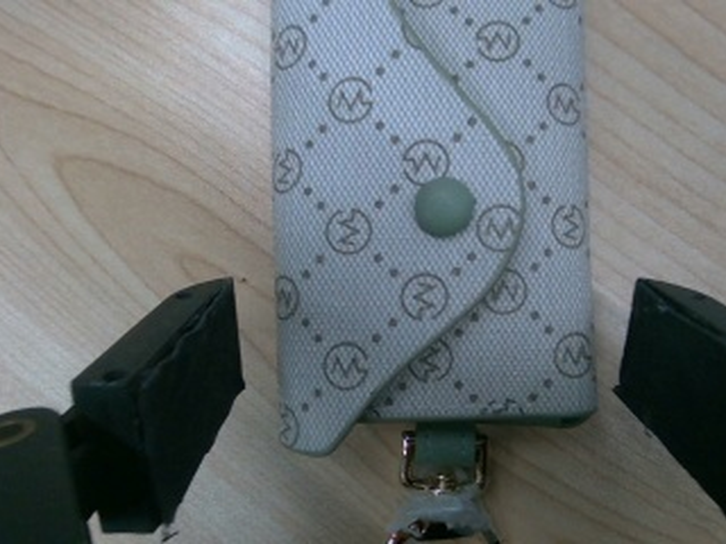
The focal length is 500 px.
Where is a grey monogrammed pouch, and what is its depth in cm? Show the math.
Pixel: (427, 87)
Edge pixels: (274, 227), (587, 216)
Size in the image = sqrt((587 - 274)**2 + (227 - 216)**2) = 313 px
True size ~ 6.0 cm
Depth = focal length * true size / size in the image = 500 * 6.0 / 313 = 9.6 cm
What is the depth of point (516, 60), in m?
0.095
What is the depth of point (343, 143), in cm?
9.0
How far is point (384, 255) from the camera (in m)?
0.088
